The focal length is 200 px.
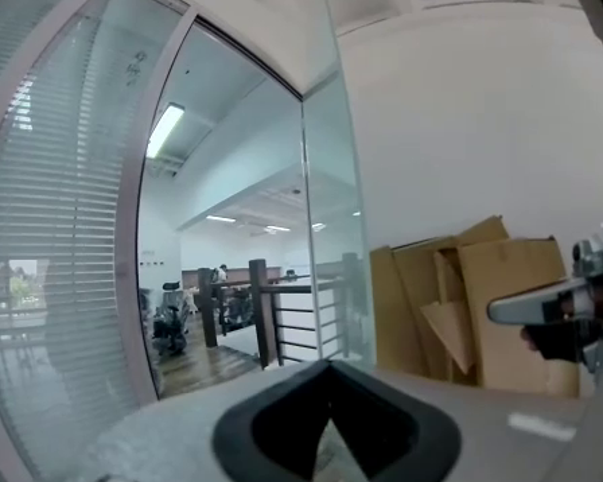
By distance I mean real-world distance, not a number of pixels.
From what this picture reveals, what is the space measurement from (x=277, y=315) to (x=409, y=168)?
1.708m

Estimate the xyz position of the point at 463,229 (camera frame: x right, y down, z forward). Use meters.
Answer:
(0.792, -0.072, 0.824)

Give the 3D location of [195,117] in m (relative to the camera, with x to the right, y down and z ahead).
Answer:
(-1.501, -1.750, 2.528)

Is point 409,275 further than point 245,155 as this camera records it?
No

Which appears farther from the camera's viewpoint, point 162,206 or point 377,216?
point 162,206

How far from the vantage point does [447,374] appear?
0.587 metres

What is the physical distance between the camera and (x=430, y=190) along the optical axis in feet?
3.112

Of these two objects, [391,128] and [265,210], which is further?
[265,210]

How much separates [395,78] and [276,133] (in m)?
1.251

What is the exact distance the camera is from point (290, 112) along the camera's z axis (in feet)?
6.365

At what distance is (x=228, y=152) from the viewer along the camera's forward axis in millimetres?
2525

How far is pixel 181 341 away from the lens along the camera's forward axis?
2.367 meters

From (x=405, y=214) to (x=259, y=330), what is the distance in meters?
1.754

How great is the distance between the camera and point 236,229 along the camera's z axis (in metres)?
3.948

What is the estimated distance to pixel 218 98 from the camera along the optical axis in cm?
231.2

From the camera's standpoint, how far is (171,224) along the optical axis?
3307 mm

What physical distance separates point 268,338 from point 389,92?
2356mm
